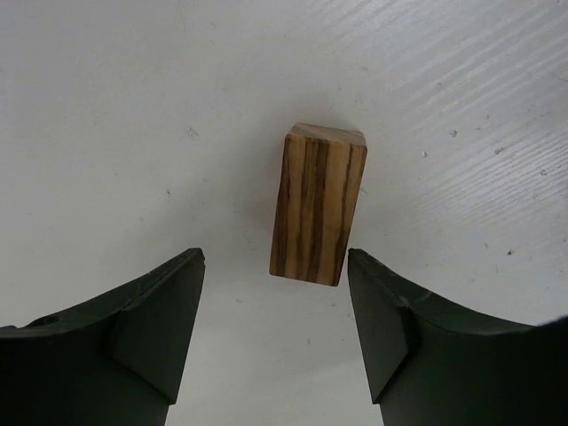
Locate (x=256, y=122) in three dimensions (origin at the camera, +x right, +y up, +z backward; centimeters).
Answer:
(-1.3, 4.1, -14.9)

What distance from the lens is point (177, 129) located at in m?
0.15

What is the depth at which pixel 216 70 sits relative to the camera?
0.14 m

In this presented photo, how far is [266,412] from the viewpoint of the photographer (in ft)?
0.73

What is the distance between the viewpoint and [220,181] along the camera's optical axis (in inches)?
6.40

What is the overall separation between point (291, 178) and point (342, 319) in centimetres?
9.3

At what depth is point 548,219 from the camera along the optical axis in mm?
147

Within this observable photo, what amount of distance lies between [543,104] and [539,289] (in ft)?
0.28

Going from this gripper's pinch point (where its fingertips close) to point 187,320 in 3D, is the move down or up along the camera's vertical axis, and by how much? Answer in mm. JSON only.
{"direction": "down", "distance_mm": 22}

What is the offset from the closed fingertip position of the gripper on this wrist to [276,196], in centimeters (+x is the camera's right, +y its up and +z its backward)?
(0.1, 2.6, -1.2)

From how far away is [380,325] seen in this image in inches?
3.80

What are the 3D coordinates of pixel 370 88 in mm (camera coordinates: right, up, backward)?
(33, 51, -137)

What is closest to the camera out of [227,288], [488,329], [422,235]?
[488,329]

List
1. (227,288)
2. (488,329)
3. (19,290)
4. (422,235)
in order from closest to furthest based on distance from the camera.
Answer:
(488,329)
(422,235)
(227,288)
(19,290)

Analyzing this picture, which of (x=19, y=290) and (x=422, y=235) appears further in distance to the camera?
(x=19, y=290)

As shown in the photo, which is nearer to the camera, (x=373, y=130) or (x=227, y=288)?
(x=373, y=130)

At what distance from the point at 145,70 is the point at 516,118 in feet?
0.50

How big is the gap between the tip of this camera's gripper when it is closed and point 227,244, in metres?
0.04

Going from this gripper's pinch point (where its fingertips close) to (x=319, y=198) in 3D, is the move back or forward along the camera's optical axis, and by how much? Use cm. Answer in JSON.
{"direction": "back", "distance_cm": 2.2}

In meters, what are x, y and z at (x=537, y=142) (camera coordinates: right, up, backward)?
(0.099, 0.030, -0.136)

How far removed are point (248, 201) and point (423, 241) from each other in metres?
0.08

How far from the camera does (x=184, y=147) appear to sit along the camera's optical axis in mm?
159

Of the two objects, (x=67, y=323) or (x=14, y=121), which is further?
(x=14, y=121)

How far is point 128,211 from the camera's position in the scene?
17.7 centimetres

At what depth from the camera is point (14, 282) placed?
0.687 ft

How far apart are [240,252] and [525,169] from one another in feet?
0.43
